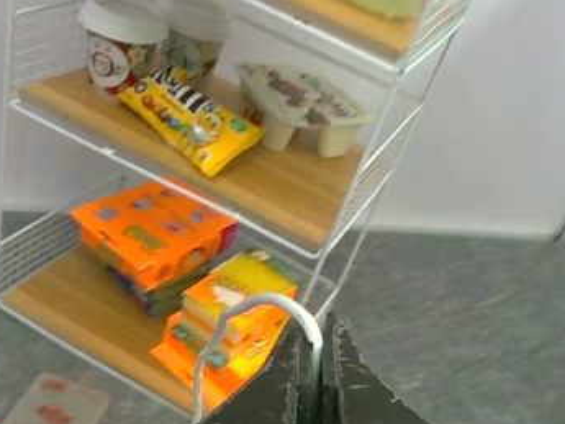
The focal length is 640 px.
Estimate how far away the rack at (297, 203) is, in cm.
57.3
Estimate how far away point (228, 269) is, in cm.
66.7
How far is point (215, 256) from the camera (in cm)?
71.4
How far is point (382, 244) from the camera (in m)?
0.98
